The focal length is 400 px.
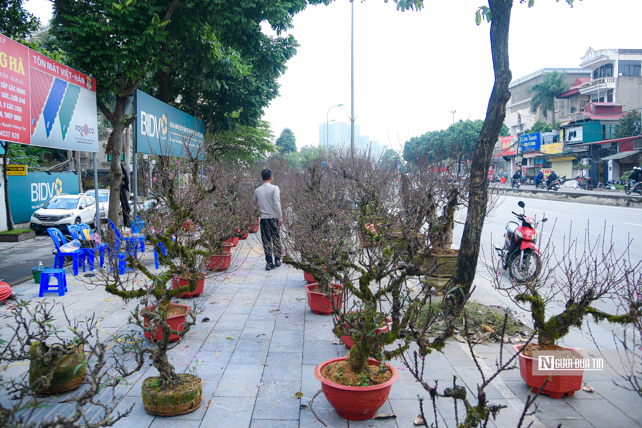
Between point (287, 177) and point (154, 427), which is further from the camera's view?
point (287, 177)

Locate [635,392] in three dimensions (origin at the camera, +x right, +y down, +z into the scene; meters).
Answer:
(2.20, 1.25, 2.82)

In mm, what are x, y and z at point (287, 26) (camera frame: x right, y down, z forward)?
(-1138, -6293, 13547)

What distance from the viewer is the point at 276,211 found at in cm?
753

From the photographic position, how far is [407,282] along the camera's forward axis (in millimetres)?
7504

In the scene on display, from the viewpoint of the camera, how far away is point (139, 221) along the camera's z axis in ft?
29.5

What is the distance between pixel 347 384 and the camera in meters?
3.01

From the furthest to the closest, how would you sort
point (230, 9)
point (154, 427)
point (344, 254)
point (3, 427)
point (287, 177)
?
point (287, 177) → point (230, 9) → point (344, 254) → point (154, 427) → point (3, 427)

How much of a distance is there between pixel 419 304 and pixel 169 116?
11.2 m

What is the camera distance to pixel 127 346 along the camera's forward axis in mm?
4109

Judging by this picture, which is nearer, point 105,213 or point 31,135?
point 31,135

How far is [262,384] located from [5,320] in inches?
149

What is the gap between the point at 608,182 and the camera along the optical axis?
29.9 m

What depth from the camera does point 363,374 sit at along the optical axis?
3.08m

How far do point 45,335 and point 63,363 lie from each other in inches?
11.3

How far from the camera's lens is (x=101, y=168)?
1377 inches

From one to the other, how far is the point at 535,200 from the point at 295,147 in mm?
42716

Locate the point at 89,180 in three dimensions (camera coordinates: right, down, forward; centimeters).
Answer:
(-1718, -249, 2986)

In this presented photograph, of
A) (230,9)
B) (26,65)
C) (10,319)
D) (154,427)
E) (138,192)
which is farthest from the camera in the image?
(138,192)

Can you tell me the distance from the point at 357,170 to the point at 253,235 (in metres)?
5.96

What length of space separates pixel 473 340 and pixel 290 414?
7.70ft

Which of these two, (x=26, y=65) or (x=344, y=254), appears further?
(x=26, y=65)

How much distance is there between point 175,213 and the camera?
441 centimetres
